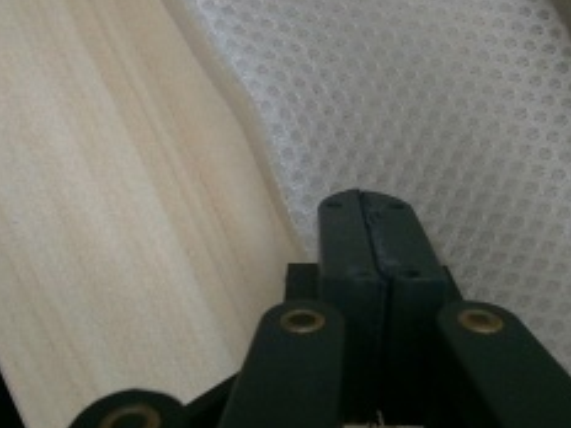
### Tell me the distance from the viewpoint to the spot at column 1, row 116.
It's 119 millimeters away.

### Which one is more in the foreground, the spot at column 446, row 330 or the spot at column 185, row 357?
That's the spot at column 446, row 330.

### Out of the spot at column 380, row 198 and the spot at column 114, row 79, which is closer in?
Pretty sure it's the spot at column 380, row 198.

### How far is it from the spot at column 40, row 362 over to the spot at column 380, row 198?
About 76 millimeters, straight-line.

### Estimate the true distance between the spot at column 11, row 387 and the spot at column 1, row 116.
57 millimeters

